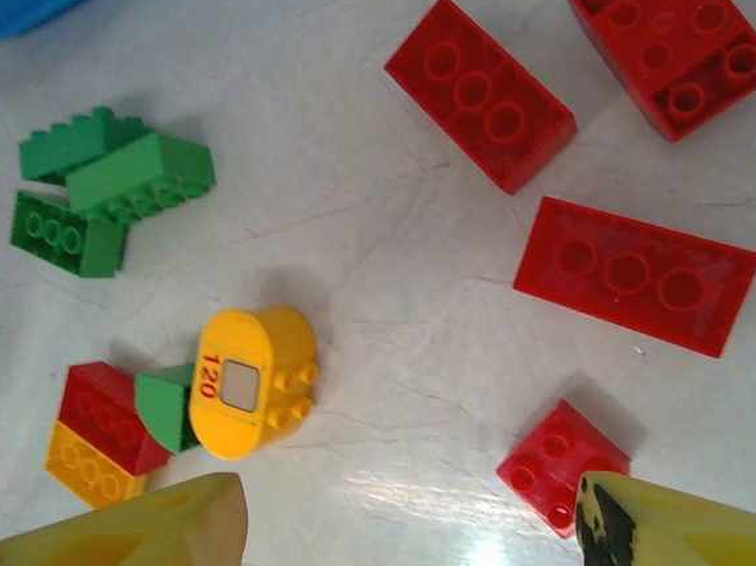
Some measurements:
Operator: Taking the gripper as zero, is the green lego at (81, 246)'s sideways error toward the camera's left or right?
Robot: Left
Operator: If the image were rotated a full 360 degrees, which side would the bright blue plastic bin tray at (16, 8) be on, left or right?
Robot: Left
Operator: If this photo were flipped upside down, would the small green studded brick at (57, 151) appear above the green lego at (81, 246)?
Robot: No
Operator: Relative to the gripper in the camera image, which side does the small green studded brick at (57, 151) occupy, right or left?
Robot: Left
